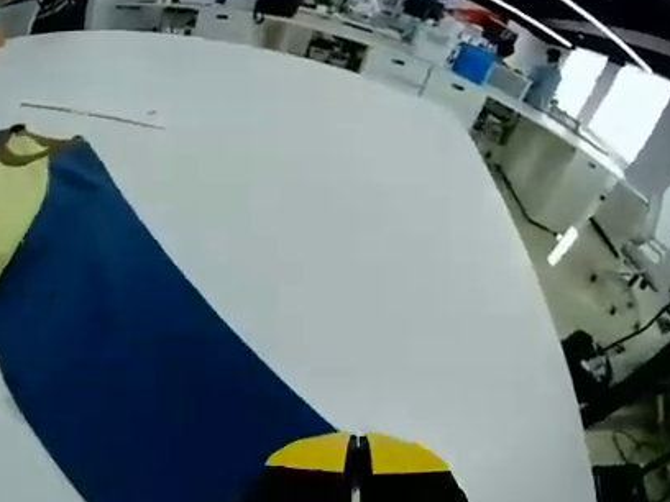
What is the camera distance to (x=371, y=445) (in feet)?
0.308

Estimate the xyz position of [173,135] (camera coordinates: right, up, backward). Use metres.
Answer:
(-0.180, 0.130, -0.343)

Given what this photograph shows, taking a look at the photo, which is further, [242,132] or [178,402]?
[242,132]

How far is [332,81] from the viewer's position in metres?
0.685

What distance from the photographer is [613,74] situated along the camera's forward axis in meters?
3.061

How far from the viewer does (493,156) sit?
3268 mm

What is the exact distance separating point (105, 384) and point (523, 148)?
10.978 ft

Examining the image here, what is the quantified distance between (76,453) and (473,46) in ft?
8.141

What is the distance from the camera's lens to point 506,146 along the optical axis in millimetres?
3060

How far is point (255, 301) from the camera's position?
0.212 meters

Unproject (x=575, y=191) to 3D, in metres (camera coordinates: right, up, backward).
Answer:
(1.830, 0.488, -2.184)

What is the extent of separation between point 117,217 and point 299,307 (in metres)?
0.155

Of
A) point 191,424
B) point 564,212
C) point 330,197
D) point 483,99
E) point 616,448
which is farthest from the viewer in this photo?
point 564,212

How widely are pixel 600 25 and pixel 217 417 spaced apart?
240.79 inches

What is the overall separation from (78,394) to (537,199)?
9.539ft

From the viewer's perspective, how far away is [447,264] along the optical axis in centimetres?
30.0

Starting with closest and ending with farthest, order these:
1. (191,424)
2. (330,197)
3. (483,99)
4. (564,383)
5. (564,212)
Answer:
(191,424) < (564,383) < (330,197) < (483,99) < (564,212)

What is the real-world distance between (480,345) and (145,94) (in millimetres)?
516

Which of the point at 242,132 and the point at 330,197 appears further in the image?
the point at 242,132

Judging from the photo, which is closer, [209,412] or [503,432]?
[209,412]

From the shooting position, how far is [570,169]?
2095 mm

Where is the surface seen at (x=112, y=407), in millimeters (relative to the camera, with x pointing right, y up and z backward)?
(-107, -73, -129)

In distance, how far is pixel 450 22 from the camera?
5.846ft
